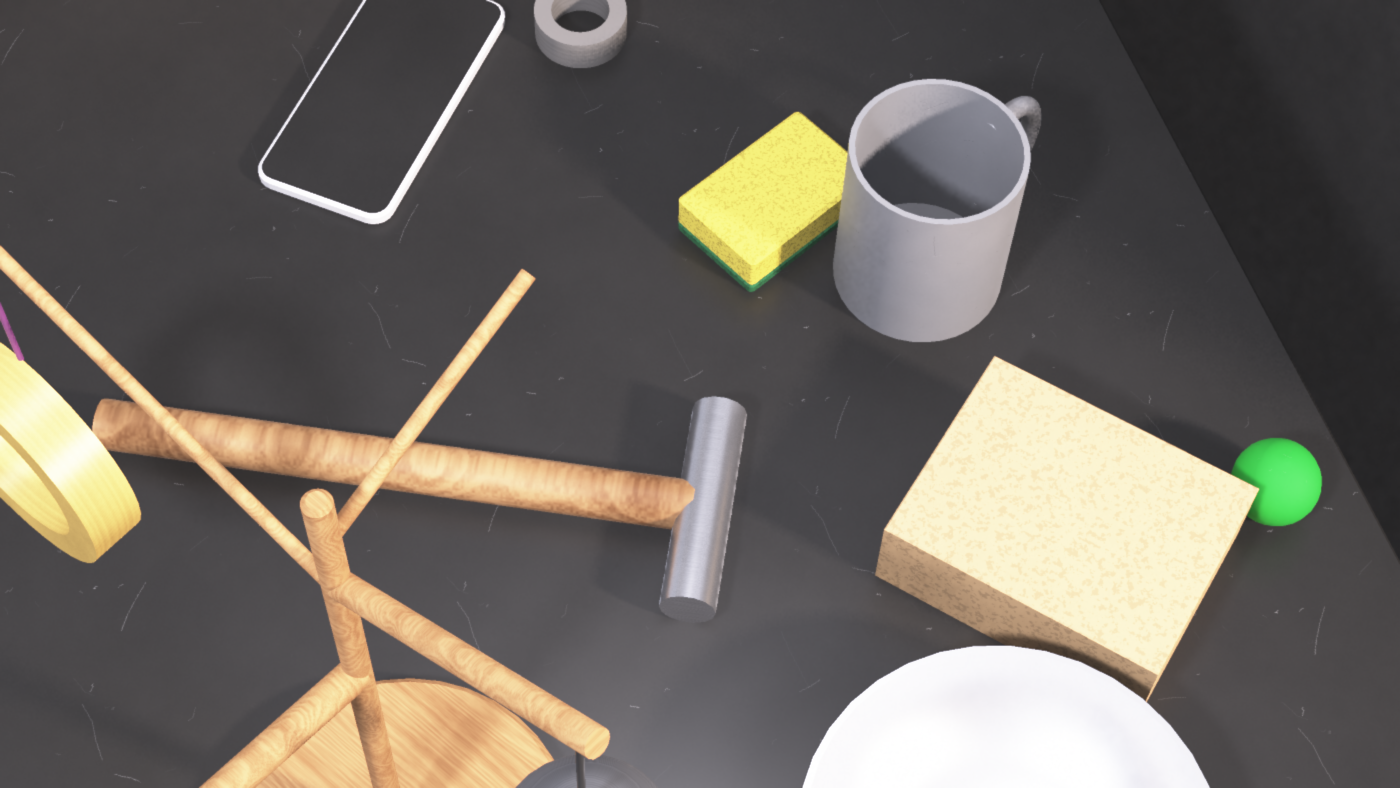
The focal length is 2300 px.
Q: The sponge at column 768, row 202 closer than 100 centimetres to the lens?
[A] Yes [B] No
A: B
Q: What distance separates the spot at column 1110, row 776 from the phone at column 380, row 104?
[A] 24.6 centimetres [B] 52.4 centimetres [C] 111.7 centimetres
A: B
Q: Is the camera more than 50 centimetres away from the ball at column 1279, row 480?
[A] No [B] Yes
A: B
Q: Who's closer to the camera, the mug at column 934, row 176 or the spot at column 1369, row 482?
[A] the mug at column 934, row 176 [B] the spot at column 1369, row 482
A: A
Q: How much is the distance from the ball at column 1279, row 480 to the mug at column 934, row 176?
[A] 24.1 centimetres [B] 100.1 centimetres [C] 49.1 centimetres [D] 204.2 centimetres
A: A
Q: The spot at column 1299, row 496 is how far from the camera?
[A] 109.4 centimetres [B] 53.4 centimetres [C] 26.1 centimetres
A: A
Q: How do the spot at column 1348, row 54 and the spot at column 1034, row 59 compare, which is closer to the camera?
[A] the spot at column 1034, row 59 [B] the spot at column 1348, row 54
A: A
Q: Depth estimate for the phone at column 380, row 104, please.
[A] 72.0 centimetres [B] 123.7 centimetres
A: B
